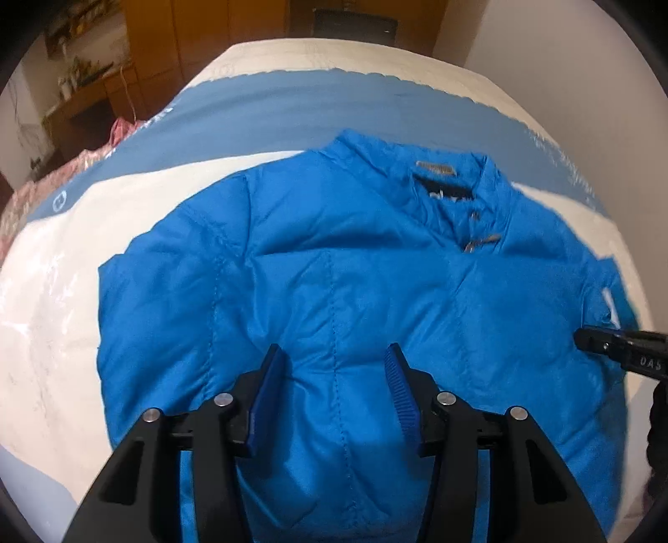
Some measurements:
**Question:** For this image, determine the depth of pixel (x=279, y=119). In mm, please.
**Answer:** 248

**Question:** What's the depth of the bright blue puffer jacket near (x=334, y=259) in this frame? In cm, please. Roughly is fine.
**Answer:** 14

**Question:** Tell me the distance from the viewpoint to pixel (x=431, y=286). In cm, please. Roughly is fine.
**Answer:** 14

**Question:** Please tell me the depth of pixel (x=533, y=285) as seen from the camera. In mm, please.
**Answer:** 149

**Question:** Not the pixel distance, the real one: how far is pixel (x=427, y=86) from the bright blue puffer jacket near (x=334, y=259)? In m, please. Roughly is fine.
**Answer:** 0.50

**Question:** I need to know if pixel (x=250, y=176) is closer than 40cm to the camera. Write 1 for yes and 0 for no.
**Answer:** 1

